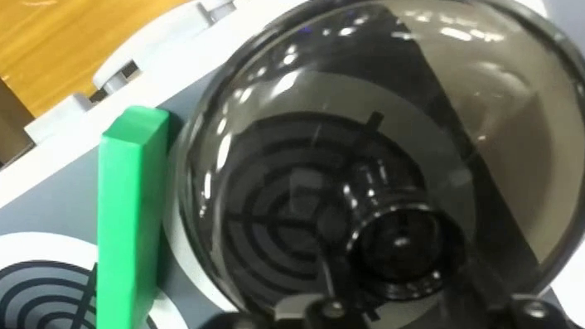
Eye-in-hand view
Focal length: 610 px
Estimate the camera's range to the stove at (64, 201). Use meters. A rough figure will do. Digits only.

0.24

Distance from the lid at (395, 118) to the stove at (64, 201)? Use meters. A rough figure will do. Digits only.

0.14

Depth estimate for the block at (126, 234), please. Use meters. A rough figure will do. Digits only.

0.21

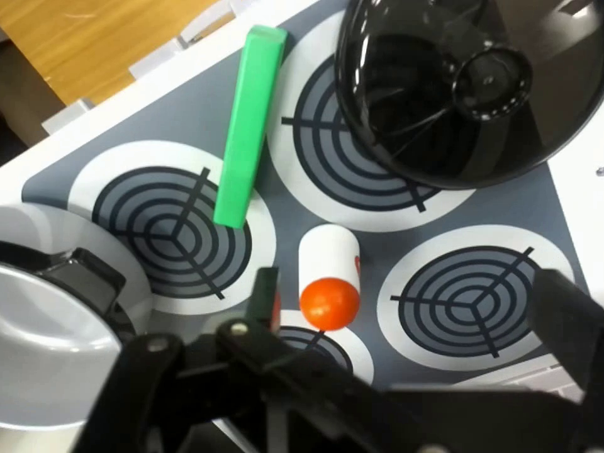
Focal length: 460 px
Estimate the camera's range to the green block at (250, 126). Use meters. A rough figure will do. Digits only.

0.20

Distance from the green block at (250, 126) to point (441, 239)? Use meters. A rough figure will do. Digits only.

0.12

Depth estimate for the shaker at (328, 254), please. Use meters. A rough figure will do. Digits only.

0.23

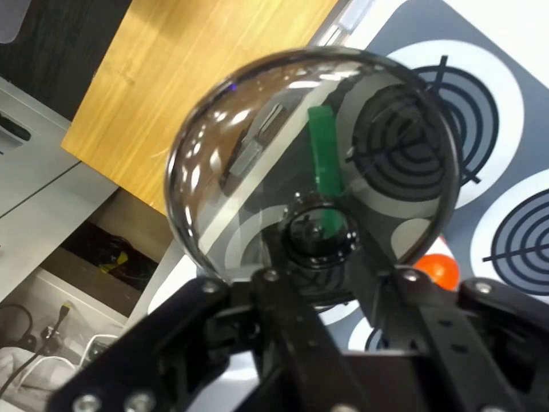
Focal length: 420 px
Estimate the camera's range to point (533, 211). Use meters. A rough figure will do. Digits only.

0.30

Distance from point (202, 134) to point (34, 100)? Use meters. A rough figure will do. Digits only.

1.21

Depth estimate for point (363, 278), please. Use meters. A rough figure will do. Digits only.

0.15

